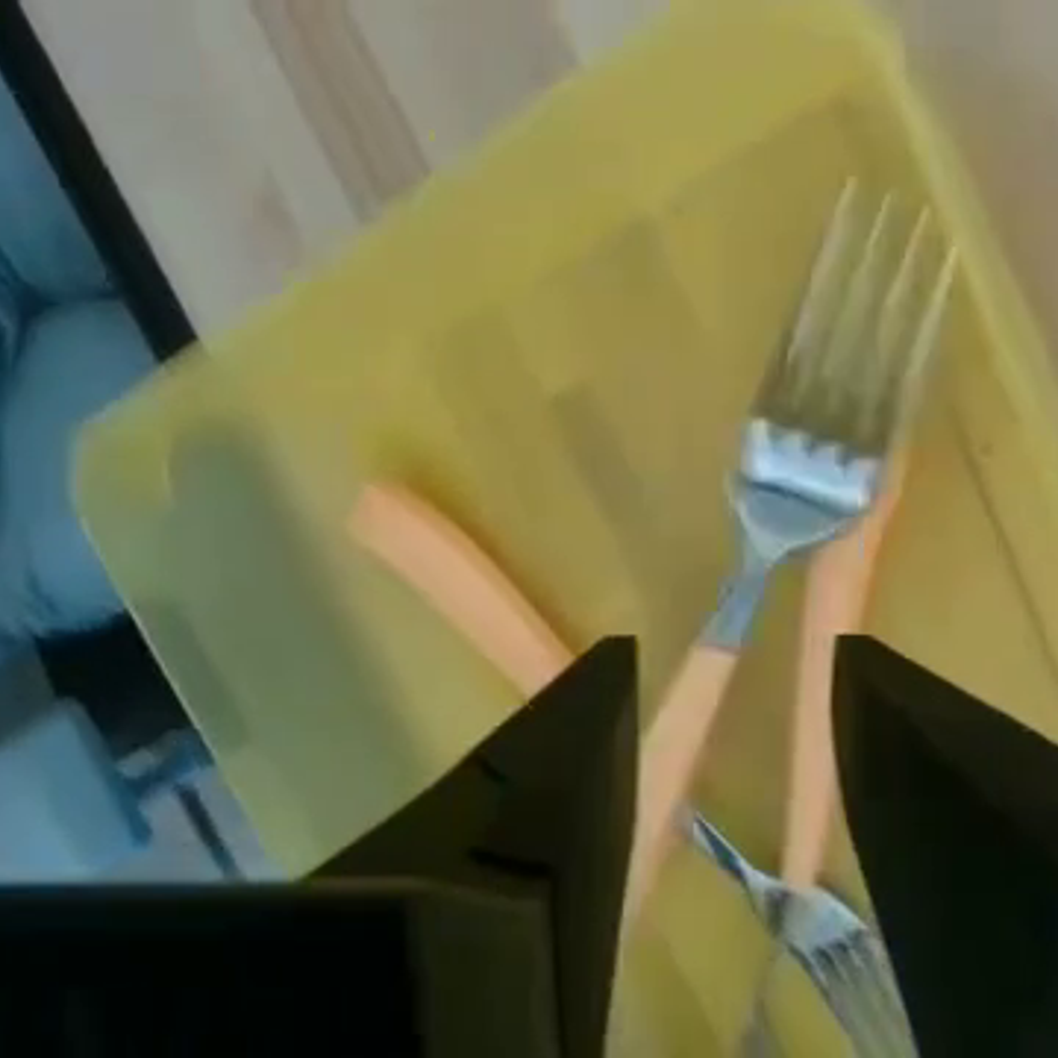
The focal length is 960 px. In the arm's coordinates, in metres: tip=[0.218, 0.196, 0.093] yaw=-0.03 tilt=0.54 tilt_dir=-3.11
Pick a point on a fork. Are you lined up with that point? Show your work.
Fork: at (836, 395)
Where the gripper would land: (963, 466)
Error right in the picture ≈ -0.024 m
Error up in the picture ≈ 0.011 m
Picture right, in the arm's axes = (cos(yaw), sin(yaw)) = (cos(-0.03), sin(-0.03)) = (1.000, -0.030)
Picture up, in the arm's axes = (-sin(yaw), cos(yaw)) = (0.030, 1.000)
Move = error right × picture right + error up × picture up = -0.024 × (1.000, -0.030) + 0.011 × (0.030, 1.000) = (-0.024, 0.012) m
Goal = tip + move = (0.218, 0.196) + (-0.024, 0.012) = (0.194, 0.208) m
Distance to move = √((-0.024)² + 0.012²) = 0.027 m
Lined up (within 0.02 m)? 0.027 ≥ 0.02, so no
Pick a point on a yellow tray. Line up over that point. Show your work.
Yellow tray: at (509, 365)
Where the gripper would land: (963, 466)
Error right in the picture ≈ -0.100 m
Error up in the picture ≈ 0.009 m
Picture right, in the arm's axes = (cos(yaw), sin(yaw)) = (cos(-0.03), sin(-0.03)) = (1.000, -0.030)
Picture up, in the arm's axes = (-sin(yaw), cos(yaw)) = (0.030, 1.000)
Move = error right × picture right + error up × picture up = -0.100 × (1.000, -0.030) + 0.009 × (0.030, 1.000) = (-0.100, 0.012) m
Goal = tip + move = (0.218, 0.196) + (-0.100, 0.012) = (0.118, 0.208) m
Distance to move = √((-0.100)² + 0.012²) = 0.101 m
Lined up before moving (within 0.02 m)? 0.101 ≥ 0.02, so no
